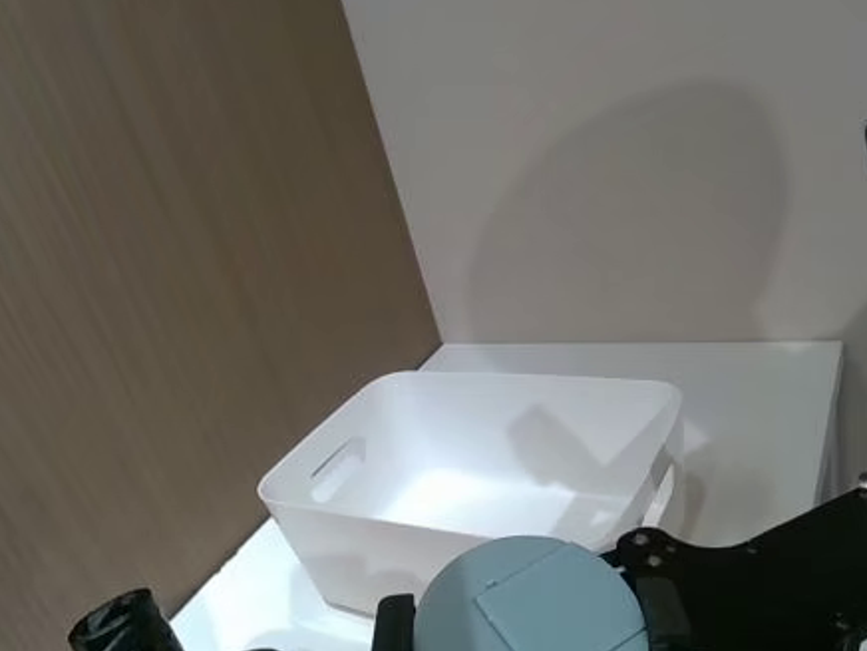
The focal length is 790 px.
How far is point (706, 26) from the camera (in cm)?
69.9
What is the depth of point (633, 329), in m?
0.905
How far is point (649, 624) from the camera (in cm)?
16.8
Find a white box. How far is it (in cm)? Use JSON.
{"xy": [434, 462], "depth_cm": 75.4}
